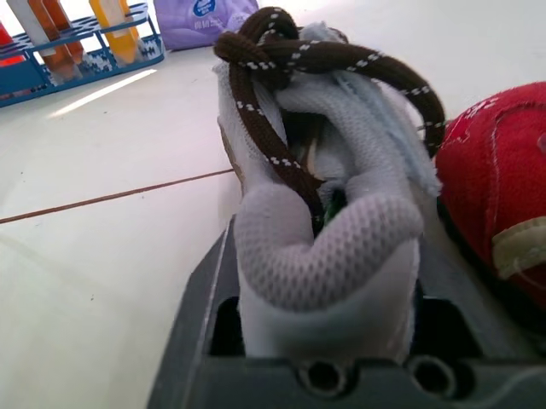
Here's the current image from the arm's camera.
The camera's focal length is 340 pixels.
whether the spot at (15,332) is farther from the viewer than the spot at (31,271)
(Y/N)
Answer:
N
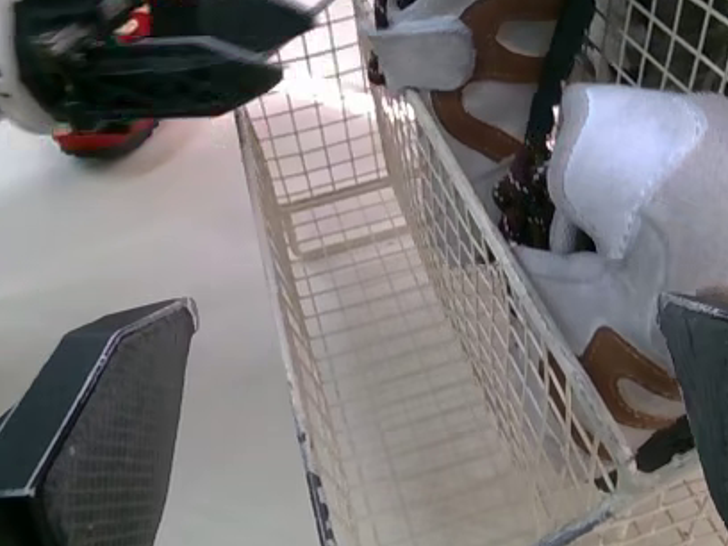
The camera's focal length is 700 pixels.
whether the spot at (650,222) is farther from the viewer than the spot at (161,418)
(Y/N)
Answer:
Y
